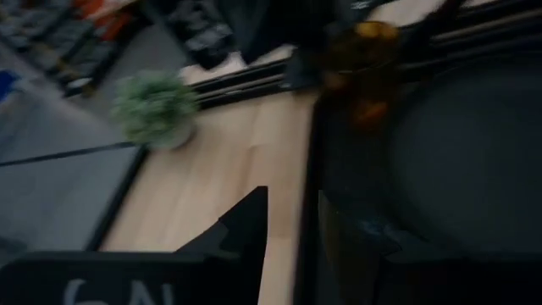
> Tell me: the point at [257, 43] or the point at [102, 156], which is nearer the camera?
That would be the point at [257, 43].
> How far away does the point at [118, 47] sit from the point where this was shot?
Estimated at 375.6 cm.
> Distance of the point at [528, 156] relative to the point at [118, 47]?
Roughly 448.6 cm.
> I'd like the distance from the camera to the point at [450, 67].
About 36.4 cm from the camera.
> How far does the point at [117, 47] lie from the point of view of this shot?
I'd estimate 374.3 cm.
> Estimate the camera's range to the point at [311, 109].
It's roughly 44.6 cm from the lens.
